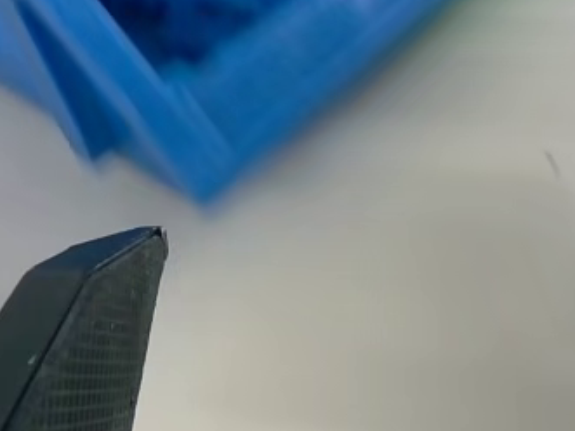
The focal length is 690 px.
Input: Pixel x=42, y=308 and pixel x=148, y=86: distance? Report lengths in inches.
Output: Around 4.1 in.
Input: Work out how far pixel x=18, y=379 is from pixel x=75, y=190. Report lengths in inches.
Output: Around 6.2 in.
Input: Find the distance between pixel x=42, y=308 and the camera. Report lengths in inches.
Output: Around 2.9 in.
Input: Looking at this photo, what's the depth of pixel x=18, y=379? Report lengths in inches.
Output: Around 2.5 in.
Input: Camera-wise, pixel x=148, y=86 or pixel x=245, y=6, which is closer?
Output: Pixel x=148, y=86.
